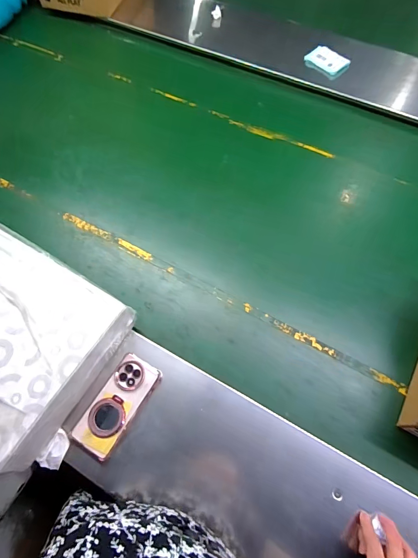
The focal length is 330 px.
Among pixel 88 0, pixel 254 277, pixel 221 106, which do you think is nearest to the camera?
pixel 254 277

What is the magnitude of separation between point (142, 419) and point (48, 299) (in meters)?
0.265

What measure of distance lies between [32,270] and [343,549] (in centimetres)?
67.0

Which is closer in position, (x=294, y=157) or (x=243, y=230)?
(x=243, y=230)

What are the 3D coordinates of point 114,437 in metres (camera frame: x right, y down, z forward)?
(-0.157, 0.261, 0.543)

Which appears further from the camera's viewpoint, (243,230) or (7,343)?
(243,230)

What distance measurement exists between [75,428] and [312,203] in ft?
2.254

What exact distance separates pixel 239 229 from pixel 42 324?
44.5cm

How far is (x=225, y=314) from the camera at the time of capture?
662 millimetres

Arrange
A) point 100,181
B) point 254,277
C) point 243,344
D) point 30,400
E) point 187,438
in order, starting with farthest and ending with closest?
point 100,181, point 254,277, point 243,344, point 187,438, point 30,400

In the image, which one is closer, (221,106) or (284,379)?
(284,379)

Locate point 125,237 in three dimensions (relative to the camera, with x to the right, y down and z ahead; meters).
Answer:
(-0.189, -0.095, 0.743)

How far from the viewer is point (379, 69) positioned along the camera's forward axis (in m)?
0.989

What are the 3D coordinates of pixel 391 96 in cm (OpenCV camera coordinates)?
(56.3, -56.3, 101.6)

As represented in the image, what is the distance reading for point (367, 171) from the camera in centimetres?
80.3

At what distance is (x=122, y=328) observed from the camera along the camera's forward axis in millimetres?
591

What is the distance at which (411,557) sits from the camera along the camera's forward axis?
1.437ft

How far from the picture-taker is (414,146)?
91.1cm

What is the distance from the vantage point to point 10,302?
576mm

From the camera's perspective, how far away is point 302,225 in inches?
30.26

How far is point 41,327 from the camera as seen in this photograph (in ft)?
1.806

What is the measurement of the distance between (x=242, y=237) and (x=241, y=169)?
194 millimetres

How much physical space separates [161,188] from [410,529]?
77.6 centimetres
